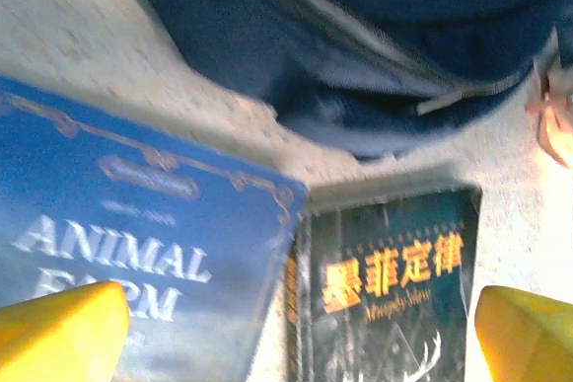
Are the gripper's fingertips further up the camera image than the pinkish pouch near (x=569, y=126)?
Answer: no
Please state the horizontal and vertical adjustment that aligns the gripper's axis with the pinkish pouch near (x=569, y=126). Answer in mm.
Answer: right 231 mm and down 47 mm
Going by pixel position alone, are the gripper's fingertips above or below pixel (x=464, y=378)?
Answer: above
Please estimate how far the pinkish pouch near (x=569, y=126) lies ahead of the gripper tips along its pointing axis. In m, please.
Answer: about 0.243 m
